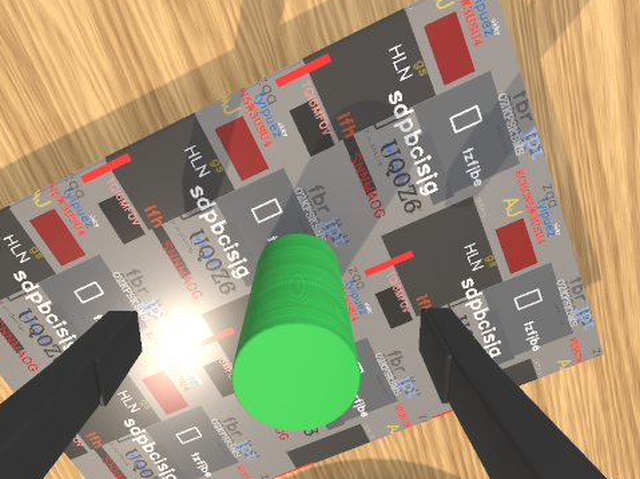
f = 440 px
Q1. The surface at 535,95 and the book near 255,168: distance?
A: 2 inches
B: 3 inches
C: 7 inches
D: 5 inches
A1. D

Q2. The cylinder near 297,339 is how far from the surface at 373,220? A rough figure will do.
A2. 3 inches

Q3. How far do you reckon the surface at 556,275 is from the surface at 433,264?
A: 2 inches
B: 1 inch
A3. A

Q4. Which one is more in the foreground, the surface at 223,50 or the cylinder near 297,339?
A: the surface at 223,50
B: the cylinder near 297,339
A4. B

